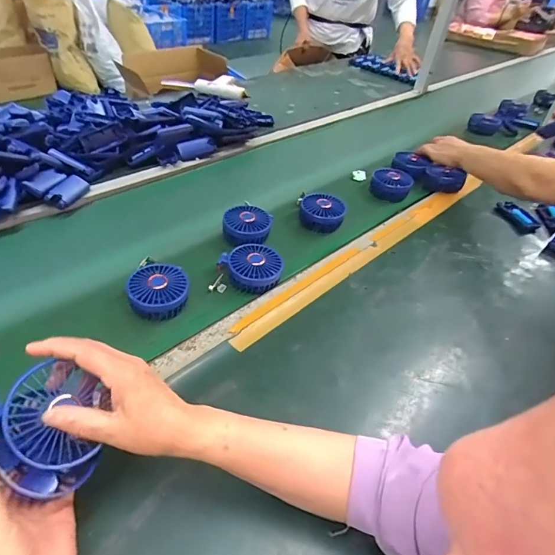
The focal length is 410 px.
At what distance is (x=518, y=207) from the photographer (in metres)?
0.895

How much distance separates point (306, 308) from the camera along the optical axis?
2.044ft

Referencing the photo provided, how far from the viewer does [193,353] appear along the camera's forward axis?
0.543 metres

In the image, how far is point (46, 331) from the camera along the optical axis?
1.760 feet

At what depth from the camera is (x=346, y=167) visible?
137.2cm

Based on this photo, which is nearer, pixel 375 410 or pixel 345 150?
pixel 375 410

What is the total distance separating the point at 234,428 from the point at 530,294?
2.039ft

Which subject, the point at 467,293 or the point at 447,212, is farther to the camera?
the point at 447,212

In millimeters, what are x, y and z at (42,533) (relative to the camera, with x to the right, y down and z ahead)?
(-184, 199, 313)

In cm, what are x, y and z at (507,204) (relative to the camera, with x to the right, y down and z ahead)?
(48.3, -15.6, 90.0)

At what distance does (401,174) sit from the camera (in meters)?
0.913

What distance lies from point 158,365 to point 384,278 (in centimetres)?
39.2

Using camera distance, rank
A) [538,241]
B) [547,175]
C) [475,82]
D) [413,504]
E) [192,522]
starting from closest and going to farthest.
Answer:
[413,504]
[192,522]
[547,175]
[538,241]
[475,82]

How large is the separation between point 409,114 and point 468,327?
931 mm

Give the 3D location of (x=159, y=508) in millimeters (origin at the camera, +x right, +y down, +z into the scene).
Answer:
(-117, 227, 403)

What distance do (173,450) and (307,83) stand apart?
4.302 ft

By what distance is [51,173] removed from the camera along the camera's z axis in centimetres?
73.9

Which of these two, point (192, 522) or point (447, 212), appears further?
point (447, 212)

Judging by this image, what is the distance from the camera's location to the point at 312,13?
1636 mm

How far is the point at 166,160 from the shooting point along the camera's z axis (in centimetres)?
87.6

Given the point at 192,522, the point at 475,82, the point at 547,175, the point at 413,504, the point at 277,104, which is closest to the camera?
the point at 413,504

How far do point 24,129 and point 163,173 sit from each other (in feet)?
0.898

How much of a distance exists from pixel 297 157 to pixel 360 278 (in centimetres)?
65.7
